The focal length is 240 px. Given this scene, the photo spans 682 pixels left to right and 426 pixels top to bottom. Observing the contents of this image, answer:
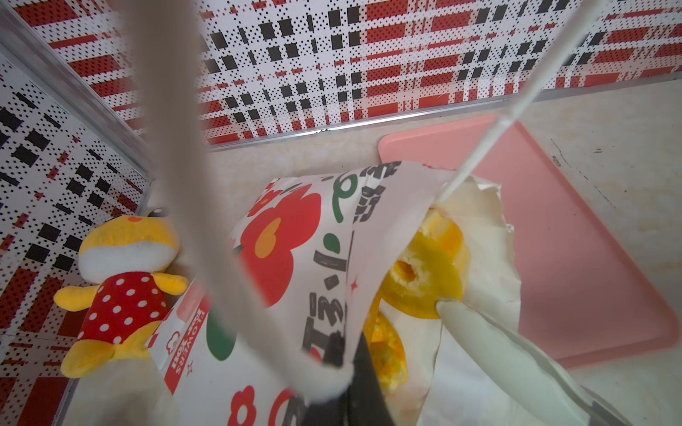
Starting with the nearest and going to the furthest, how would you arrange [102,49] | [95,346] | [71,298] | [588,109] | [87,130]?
[95,346] → [71,298] → [102,49] → [87,130] → [588,109]

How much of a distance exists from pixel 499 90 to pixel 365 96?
0.301 m

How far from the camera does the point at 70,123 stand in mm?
395

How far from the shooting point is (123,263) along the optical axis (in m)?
0.305

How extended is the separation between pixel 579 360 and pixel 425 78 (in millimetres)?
479

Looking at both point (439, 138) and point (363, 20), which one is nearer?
point (363, 20)

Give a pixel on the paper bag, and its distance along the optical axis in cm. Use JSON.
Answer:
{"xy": [295, 236], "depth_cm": 15.6}

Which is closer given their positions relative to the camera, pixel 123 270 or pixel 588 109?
pixel 123 270

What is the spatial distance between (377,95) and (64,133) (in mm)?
547

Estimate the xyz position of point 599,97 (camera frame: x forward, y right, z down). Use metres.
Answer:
(0.473, 0.503, -0.211)

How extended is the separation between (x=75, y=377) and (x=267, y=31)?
478 mm

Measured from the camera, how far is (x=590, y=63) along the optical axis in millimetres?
495

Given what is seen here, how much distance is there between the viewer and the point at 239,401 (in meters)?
0.125

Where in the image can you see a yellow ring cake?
[425,272]

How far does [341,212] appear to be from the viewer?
0.150 metres

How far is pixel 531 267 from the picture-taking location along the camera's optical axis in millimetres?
317

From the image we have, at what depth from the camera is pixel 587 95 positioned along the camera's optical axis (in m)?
0.478

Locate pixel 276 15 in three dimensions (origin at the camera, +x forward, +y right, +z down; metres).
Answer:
(0.368, -0.109, -0.282)

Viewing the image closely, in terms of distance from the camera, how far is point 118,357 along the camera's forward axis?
0.910 feet
